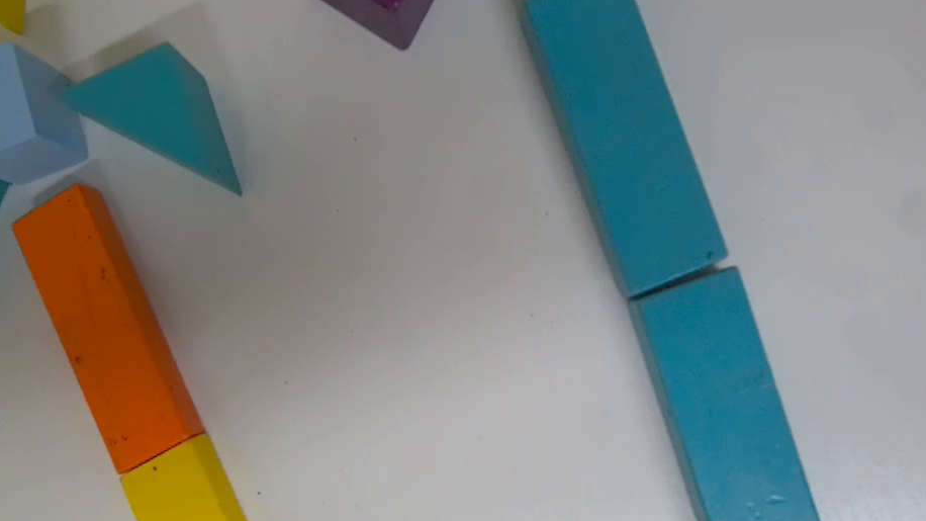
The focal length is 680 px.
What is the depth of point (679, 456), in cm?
20.8
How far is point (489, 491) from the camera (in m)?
0.223
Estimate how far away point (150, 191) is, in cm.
23.8
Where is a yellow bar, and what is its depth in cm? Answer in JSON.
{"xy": [185, 506], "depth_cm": 22.5}
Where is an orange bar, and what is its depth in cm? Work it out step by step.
Pixel: (71, 241)
Edge pixels: (51, 199), (161, 452)
Span in the image = √((161 - 51)² + (452 - 199)²) = 276 px
Real span ≈ 8.8 cm
Distance from the camera = focal length × real span / span in the image = 680 × 8.8 / 276 = 21.7 cm
